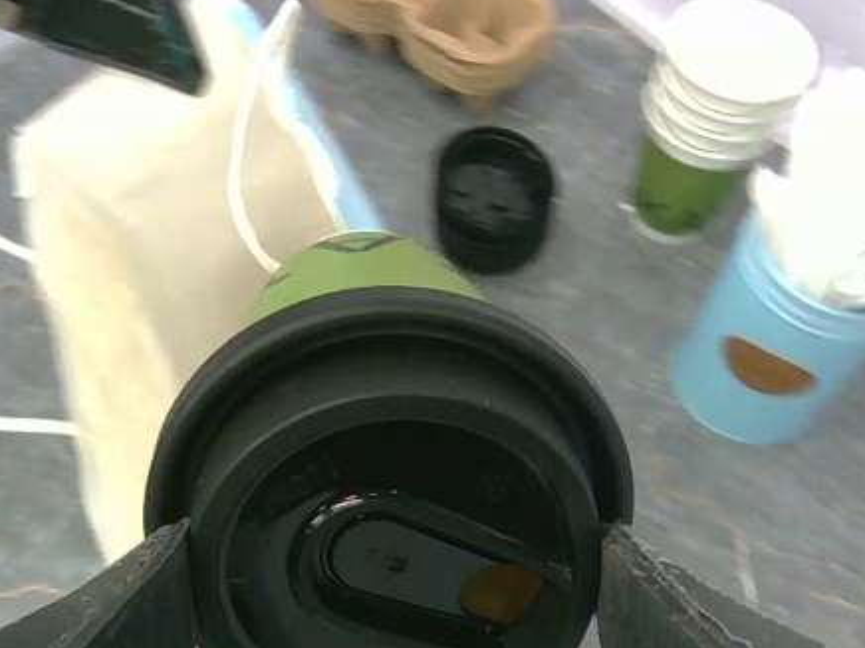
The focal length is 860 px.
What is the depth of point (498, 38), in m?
0.709
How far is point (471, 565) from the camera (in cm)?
14.7
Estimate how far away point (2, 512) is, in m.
0.565
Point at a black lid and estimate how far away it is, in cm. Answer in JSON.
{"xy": [391, 464], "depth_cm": 13.7}
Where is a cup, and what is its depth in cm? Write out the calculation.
Location: (778, 349)
Opposite edges: (704, 306), (848, 381)
Apparent size = √((848 - 704)² + (381 - 306)²) = 162 px
True size ≈ 9.7 cm
Depth = focal length × true size / apparent size = 860 × 9.7 / 162 = 51.5 cm
